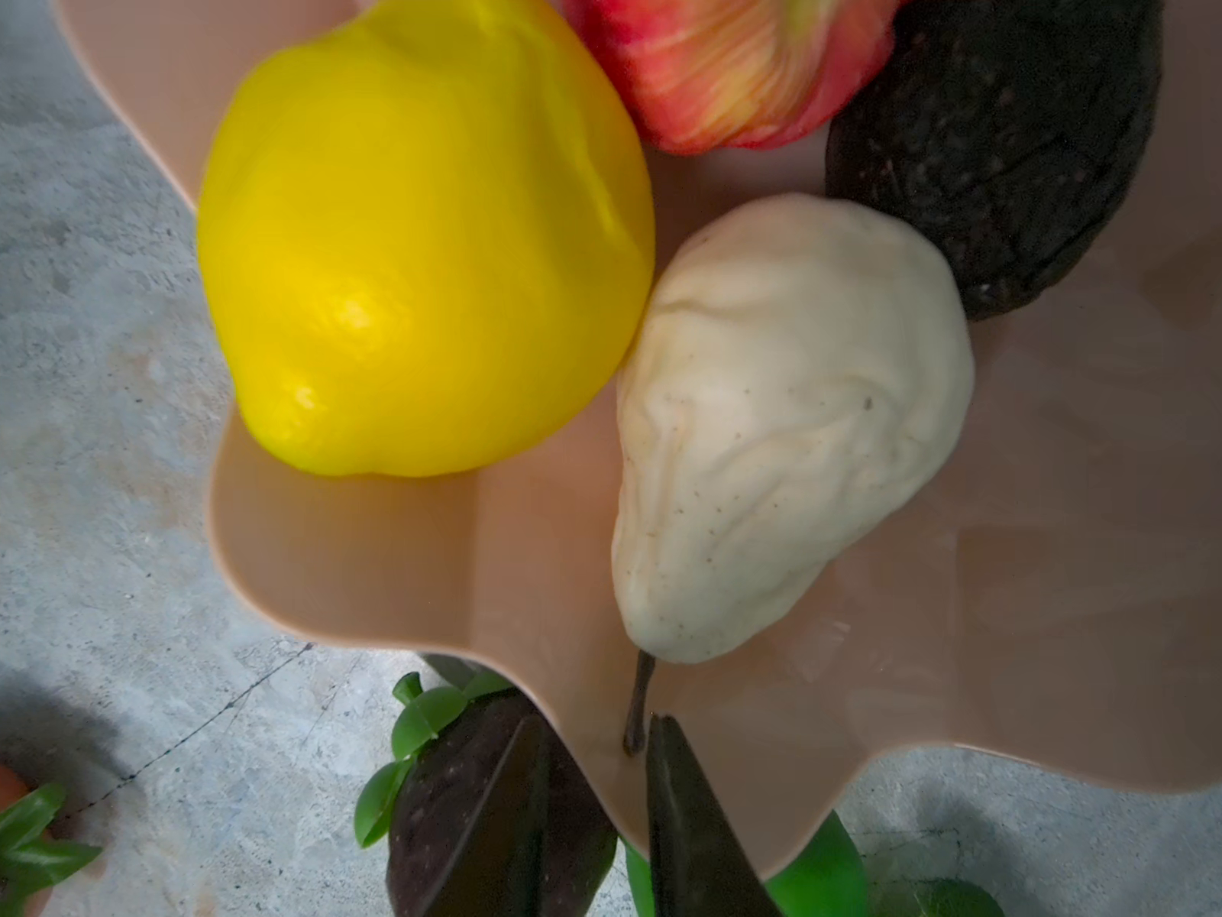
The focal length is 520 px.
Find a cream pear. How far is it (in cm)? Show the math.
Location: (777, 428)
Opposite edges: (650, 302), (867, 533)
Span in pixels = √((867 − 650)² + (533 − 302)²) = 317 px
Real span ≈ 5.3 cm
Depth = focal length × real span ÷ span in pixels = 520 × 5.3 ÷ 317 = 8.7 cm
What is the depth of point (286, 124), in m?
0.061
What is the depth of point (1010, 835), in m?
0.172
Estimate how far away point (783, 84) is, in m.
0.084
